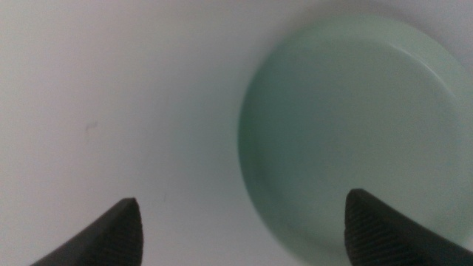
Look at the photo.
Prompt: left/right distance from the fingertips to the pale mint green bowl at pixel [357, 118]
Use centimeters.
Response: 8.9 right

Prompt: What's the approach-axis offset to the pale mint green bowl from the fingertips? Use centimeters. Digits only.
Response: 14.3

